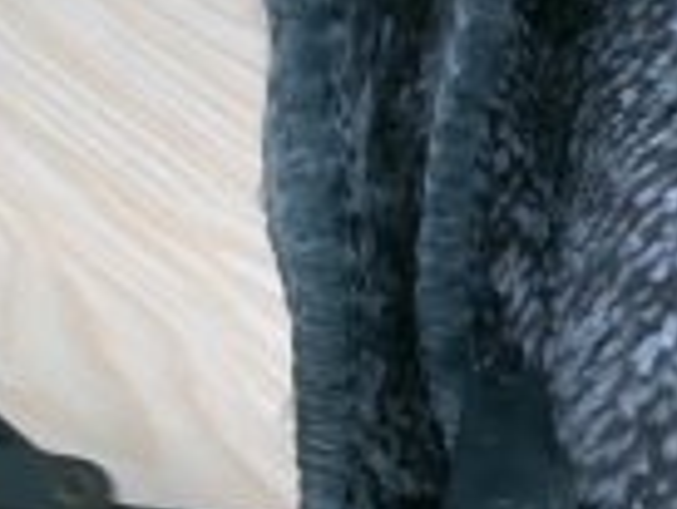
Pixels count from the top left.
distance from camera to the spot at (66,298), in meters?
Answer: 0.305 m.
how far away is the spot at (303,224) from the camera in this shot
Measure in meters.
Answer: Roughly 0.093 m from the viewpoint.
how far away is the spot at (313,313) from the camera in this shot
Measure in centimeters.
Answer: Around 9.4 cm.
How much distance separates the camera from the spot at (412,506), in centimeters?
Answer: Its depth is about 9.2 cm.
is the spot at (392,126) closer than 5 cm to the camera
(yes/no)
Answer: No
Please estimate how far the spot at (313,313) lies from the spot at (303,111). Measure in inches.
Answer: About 0.7 in apart.
